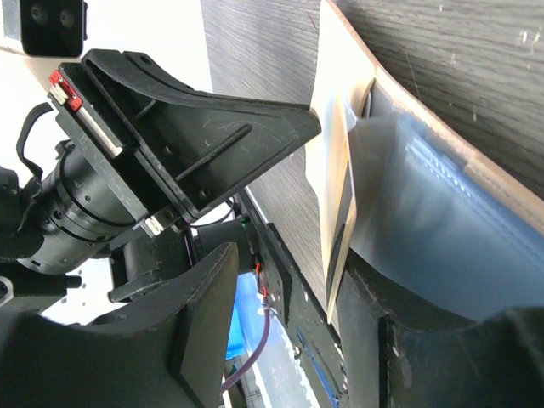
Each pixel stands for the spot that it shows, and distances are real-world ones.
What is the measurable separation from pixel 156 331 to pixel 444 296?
0.289 ft

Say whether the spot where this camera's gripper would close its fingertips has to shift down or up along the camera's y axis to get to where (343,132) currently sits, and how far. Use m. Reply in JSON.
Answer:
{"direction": "up", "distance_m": 0.047}

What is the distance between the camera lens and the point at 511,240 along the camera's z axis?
85mm

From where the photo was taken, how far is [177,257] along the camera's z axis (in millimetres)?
359

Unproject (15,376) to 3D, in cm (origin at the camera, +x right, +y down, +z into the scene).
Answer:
(-2.5, 1.7, 3.6)

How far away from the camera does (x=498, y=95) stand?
0.289 ft

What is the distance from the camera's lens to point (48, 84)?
0.20m

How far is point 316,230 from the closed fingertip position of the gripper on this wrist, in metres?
0.10

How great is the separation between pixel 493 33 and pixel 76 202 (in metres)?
0.21

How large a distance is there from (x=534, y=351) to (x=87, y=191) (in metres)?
0.22

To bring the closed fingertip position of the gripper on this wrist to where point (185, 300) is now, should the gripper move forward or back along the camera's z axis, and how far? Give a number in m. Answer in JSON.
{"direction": "back", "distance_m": 0.061}

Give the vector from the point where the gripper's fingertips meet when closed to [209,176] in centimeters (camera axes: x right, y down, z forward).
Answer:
(-3.8, -3.5, 5.2)

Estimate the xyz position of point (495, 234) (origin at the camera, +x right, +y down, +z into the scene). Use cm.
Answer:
(5.7, 0.8, 8.9)

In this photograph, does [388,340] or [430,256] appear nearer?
[388,340]

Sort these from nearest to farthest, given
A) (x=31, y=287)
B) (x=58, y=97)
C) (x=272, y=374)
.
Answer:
1. (x=58, y=97)
2. (x=31, y=287)
3. (x=272, y=374)

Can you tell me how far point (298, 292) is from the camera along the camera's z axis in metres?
0.32

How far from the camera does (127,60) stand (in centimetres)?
20.0

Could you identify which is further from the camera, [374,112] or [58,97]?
[58,97]

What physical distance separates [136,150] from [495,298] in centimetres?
17.1

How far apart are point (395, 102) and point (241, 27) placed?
23.1 centimetres

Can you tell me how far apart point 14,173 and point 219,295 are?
17.5 centimetres

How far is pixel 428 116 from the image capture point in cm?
10.5

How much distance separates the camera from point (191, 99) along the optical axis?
186 millimetres

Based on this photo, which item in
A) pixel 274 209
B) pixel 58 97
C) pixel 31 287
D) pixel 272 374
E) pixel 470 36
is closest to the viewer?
pixel 470 36

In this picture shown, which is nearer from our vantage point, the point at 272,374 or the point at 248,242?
the point at 248,242

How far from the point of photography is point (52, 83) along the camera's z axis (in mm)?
196

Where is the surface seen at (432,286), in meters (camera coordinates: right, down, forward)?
(0.052, 0.027, 0.116)
